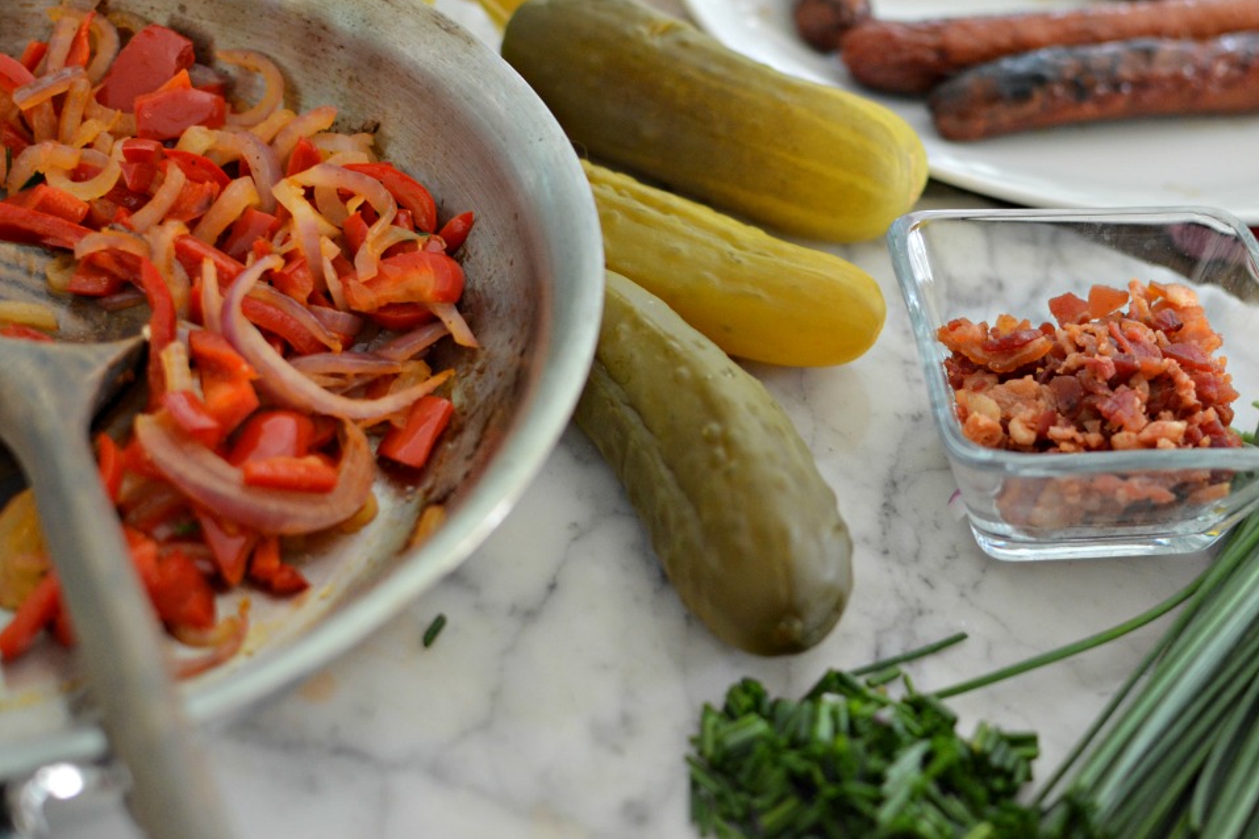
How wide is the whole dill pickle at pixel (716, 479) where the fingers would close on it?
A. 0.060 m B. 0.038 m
B
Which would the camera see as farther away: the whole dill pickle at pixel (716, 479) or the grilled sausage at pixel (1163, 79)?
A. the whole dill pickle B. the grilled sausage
B
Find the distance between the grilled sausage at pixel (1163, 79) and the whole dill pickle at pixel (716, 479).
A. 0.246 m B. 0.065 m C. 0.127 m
A
